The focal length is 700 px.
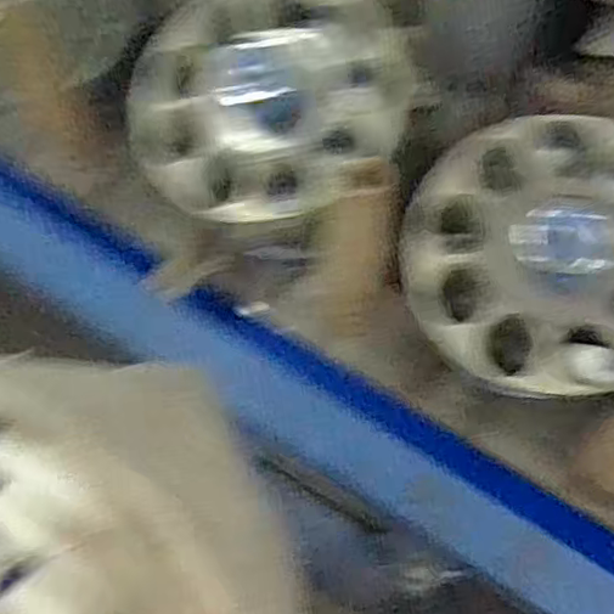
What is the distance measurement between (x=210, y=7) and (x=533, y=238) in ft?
1.296

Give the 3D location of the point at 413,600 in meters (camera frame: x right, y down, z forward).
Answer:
(0.165, 0.453, 1.054)

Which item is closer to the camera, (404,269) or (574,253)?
(574,253)

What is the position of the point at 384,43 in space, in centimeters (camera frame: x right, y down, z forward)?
(7.5, -25.4, 68.3)

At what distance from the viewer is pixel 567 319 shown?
1.970 ft

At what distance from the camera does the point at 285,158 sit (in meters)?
0.676

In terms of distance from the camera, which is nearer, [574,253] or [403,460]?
[574,253]

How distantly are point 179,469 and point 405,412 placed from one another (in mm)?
641

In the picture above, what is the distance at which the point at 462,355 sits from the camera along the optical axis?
61.6 centimetres

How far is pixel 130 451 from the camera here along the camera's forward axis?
1.740 feet

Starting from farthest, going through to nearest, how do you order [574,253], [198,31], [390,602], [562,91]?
[390,602] > [562,91] > [198,31] > [574,253]

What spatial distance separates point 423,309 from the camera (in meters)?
0.631

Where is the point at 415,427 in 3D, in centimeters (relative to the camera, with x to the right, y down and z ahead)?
(17.7, 19.7, 112.9)

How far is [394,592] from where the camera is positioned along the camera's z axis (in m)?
1.063

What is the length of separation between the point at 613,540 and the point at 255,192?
2.580 feet

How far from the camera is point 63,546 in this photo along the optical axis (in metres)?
0.426

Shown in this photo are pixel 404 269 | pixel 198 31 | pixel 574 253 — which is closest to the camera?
pixel 574 253

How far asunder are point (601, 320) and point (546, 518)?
0.574 metres

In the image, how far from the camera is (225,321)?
1.176 meters

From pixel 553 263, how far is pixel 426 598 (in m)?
0.682

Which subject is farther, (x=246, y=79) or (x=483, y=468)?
(x=483, y=468)

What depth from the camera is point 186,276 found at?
119.6 cm

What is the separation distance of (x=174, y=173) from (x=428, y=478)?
25.70 inches
